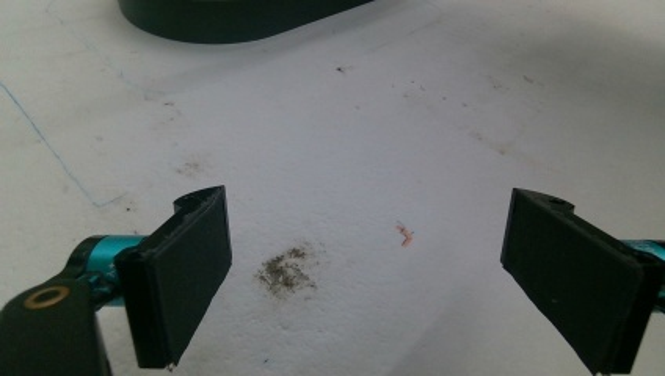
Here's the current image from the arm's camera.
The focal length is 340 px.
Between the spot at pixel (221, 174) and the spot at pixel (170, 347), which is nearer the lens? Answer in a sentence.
From the camera's viewpoint, the closer of the spot at pixel (170, 347) and the spot at pixel (221, 174) is the spot at pixel (170, 347).
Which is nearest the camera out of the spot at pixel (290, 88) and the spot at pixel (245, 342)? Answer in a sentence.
Comparing the spot at pixel (290, 88) and the spot at pixel (245, 342), the smaller distance from the camera belongs to the spot at pixel (245, 342).
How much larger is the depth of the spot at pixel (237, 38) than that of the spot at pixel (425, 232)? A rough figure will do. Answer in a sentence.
Seen from the camera, the spot at pixel (237, 38) lies further off than the spot at pixel (425, 232) by about 9 cm.
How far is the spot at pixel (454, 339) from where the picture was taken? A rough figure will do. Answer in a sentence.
Seen from the camera, the spot at pixel (454, 339) lies at a depth of 13 cm.
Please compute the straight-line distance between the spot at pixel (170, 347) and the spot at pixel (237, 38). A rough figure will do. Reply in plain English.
Straight-line distance, the spot at pixel (170, 347) to the spot at pixel (237, 38): 23 cm.
